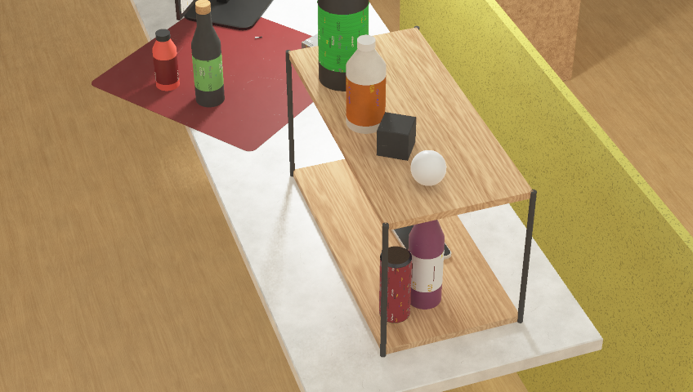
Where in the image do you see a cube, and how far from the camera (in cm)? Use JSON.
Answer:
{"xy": [396, 135], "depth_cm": 221.5}

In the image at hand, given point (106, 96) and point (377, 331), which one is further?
point (106, 96)

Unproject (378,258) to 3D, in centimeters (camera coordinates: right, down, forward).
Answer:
(5.8, 11.2, 246.5)

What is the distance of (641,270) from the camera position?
2537 millimetres

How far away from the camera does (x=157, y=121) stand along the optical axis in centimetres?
408.7

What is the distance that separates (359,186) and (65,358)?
1.075 m

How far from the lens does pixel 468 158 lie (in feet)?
7.365

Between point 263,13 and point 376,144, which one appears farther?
point 263,13

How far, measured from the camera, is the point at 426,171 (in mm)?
2153

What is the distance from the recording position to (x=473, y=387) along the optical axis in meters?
3.250

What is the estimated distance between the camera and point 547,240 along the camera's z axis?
9.619 ft

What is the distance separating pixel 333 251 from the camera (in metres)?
2.486

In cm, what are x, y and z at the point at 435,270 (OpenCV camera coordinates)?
(14.9, 12.6, 231.1)

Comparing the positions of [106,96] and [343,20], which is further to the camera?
[106,96]

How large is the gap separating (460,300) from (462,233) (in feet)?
0.578

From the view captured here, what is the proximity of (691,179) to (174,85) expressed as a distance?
165.5 centimetres

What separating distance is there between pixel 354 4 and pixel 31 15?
250.8 centimetres

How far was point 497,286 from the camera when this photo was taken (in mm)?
2407
